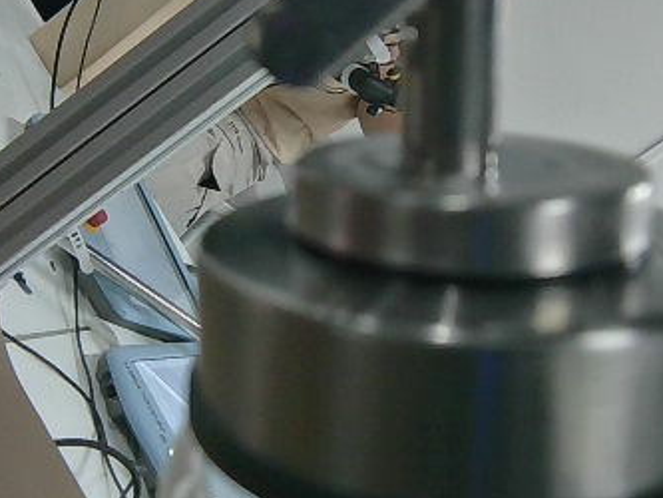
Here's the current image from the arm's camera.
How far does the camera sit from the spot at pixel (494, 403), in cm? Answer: About 17.8 cm from the camera.
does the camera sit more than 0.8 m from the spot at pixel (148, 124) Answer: No.
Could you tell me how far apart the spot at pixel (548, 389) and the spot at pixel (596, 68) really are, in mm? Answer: approx 2302 mm
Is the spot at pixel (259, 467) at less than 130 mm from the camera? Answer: No.
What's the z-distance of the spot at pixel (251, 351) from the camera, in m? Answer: 0.198 m from the camera.
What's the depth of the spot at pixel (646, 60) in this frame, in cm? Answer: Maybe 231.5 cm.
